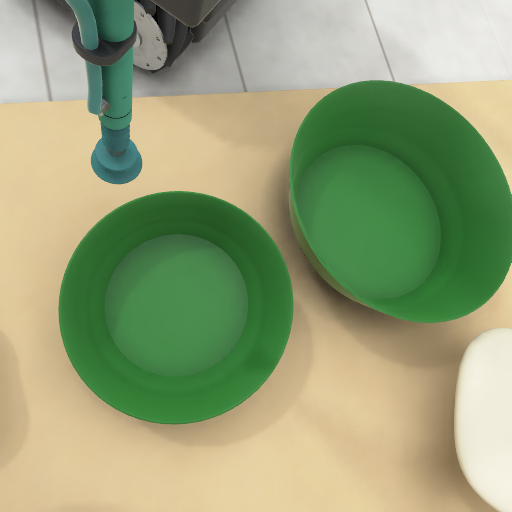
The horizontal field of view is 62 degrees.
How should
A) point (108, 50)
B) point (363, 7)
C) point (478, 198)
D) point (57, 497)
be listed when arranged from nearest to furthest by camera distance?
1. point (108, 50)
2. point (57, 497)
3. point (478, 198)
4. point (363, 7)

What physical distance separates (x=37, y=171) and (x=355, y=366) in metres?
0.515

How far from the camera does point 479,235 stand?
2.201ft

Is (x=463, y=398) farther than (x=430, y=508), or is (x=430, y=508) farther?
(x=430, y=508)

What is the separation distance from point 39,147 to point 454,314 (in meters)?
0.597

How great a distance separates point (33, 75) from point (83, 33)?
54.7 cm

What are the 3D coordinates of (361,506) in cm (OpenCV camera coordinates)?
(14.1, 33.4, 57.1)

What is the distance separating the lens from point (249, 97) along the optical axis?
69.3 cm

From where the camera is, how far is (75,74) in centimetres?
63.2

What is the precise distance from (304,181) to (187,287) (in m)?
0.256

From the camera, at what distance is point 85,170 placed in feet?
1.922

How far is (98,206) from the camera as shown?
57.8 cm

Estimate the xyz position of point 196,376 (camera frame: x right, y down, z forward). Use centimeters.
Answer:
(-7.5, 15.3, 54.3)

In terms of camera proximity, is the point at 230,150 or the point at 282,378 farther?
the point at 230,150

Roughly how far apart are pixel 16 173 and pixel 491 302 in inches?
29.58

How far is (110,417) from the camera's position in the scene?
515 mm

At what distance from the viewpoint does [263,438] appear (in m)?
0.558

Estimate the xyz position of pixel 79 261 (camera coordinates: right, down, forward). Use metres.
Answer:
(-0.193, 0.006, 0.469)

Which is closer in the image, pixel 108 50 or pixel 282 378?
pixel 108 50

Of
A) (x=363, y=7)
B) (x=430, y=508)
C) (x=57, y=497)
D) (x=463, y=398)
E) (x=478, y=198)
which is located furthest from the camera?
(x=363, y=7)

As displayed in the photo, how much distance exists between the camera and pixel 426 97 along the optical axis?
2.155 feet

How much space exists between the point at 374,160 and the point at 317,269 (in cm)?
25.4

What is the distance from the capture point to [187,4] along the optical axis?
0.415 feet
